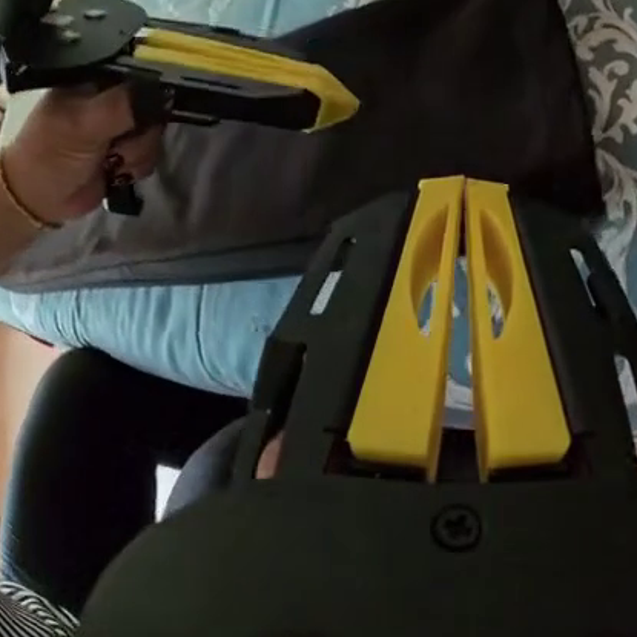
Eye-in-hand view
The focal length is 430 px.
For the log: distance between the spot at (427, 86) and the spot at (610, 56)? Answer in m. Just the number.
0.142
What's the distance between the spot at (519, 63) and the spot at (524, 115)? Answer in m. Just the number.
0.043
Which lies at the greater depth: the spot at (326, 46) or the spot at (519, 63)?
spot at (326, 46)
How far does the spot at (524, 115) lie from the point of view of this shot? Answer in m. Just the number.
0.234
